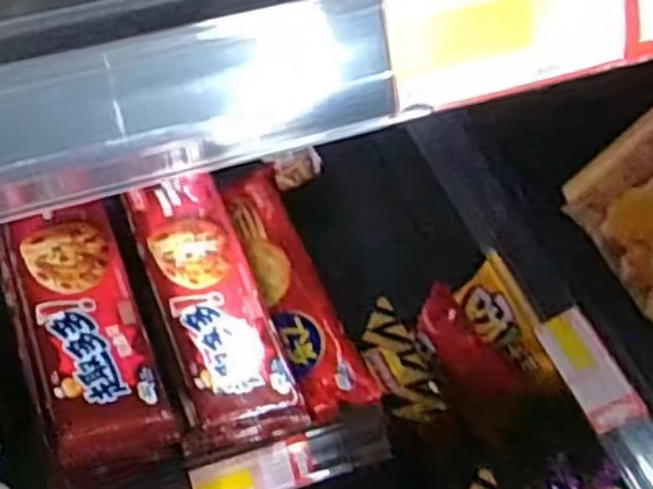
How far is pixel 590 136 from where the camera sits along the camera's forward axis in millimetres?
700

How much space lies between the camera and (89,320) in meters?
0.48

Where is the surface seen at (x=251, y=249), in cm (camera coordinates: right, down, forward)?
(-6.0, 0.5, 63.9)

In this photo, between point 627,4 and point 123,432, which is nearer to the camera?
point 627,4

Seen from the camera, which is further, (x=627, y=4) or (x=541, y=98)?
(x=541, y=98)

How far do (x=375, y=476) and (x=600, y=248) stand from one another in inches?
22.57

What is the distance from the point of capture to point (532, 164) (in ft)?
2.41

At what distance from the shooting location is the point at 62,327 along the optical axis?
1.563ft

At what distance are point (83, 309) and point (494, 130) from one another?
0.41 metres

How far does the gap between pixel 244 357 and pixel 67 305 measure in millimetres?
117

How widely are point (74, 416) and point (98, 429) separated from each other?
0.02 metres

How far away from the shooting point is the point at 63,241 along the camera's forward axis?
0.51 m

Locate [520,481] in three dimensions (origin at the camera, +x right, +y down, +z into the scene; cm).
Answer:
(22.4, 28.8, 104.5)

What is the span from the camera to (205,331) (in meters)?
0.52

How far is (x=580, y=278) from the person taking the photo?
2.342 feet

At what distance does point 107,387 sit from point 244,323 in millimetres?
106

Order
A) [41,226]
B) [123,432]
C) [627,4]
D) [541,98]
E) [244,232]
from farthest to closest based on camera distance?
[541,98] > [244,232] > [41,226] > [123,432] > [627,4]

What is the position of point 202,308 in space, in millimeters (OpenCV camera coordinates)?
(-81, 42, 530)

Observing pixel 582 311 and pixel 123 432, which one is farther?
pixel 582 311

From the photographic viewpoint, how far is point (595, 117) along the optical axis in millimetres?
694

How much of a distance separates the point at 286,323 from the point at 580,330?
22.7 centimetres

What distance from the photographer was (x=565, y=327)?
26.72 inches

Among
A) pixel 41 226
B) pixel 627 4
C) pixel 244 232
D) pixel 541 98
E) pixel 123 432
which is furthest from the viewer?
pixel 541 98
